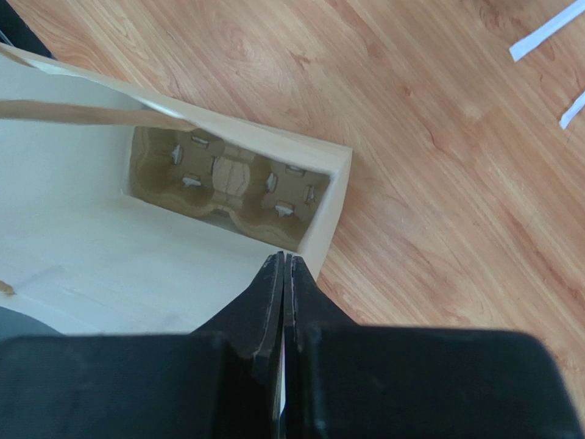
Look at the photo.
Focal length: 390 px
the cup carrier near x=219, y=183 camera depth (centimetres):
41
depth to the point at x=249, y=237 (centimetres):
41
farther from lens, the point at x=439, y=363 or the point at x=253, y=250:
point at x=253, y=250
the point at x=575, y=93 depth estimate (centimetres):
37
